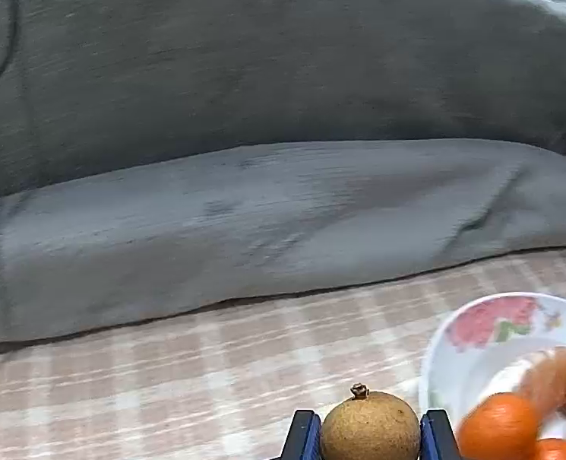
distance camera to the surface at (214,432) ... 20 cm
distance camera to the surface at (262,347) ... 24 cm
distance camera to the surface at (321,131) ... 29 cm
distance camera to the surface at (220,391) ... 22 cm
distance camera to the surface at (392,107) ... 30 cm
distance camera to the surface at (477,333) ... 23 cm
